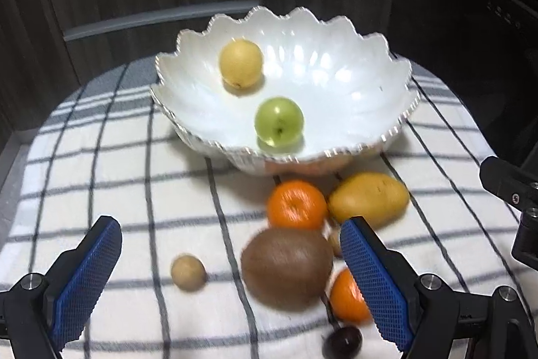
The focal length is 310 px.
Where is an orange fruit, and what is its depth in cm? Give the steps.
Position in the image: (296, 203)
Endpoints: (267, 202), (326, 206)
Span in pixels = sqrt((326 - 267)^2 + (206 - 202)^2) = 59 px
True span ≈ 4.6 cm
Depth = focal length * true span / span in pixels = 310 * 4.6 / 59 = 24.2 cm
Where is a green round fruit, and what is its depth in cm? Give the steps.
Position in the image: (279, 118)
Endpoints: (279, 96), (279, 148)
Span in pixels = 148 - 96 = 52 px
True span ≈ 4.8 cm
Depth = focal length * true span / span in pixels = 310 * 4.8 / 52 = 28.6 cm
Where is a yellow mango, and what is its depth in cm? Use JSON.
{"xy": [376, 197], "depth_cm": 22.2}
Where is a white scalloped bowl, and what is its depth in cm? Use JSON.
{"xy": [351, 91], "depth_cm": 35.8}
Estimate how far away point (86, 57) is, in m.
0.834
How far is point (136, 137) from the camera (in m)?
0.339
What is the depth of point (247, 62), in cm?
34.6
